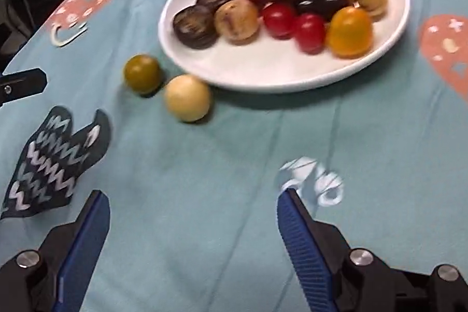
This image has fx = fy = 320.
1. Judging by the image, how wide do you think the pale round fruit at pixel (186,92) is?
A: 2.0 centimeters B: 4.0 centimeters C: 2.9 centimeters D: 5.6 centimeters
B: 4.0 centimeters
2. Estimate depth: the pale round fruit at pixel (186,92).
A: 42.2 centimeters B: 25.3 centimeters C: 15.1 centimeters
B: 25.3 centimeters
